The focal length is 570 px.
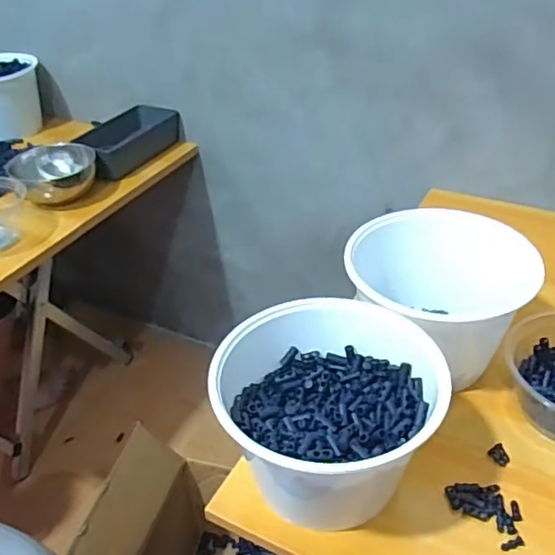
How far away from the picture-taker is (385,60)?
0.820m

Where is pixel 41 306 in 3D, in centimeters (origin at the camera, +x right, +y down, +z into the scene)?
(-41.8, 5.3, 101.6)

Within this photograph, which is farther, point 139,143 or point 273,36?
point 139,143

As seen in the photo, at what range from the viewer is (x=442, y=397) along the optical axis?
1.270ft

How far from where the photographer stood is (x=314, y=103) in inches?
34.84

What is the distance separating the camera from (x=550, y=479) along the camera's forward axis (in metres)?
0.456

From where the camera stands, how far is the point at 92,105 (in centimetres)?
112.8

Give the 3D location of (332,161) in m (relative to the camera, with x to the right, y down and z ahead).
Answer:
(0.085, -0.177, 0.925)

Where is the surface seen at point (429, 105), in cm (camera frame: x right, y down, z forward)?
(21.0, -23.3, 82.5)

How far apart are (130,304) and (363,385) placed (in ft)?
3.735

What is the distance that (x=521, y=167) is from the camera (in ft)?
2.636

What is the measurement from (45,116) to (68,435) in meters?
0.632

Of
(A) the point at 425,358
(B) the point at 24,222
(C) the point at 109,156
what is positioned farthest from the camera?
(C) the point at 109,156

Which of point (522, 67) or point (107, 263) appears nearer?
point (522, 67)

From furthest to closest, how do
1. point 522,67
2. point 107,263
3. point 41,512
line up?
1. point 107,263
2. point 41,512
3. point 522,67

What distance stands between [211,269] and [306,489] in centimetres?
85.0

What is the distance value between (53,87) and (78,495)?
0.783m

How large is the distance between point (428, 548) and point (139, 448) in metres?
0.458

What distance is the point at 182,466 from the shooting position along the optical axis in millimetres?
822

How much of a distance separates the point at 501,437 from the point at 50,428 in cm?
91.9

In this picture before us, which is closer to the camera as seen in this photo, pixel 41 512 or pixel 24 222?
pixel 24 222

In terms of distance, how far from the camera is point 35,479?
1.045 metres

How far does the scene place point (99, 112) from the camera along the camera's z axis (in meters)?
1.133
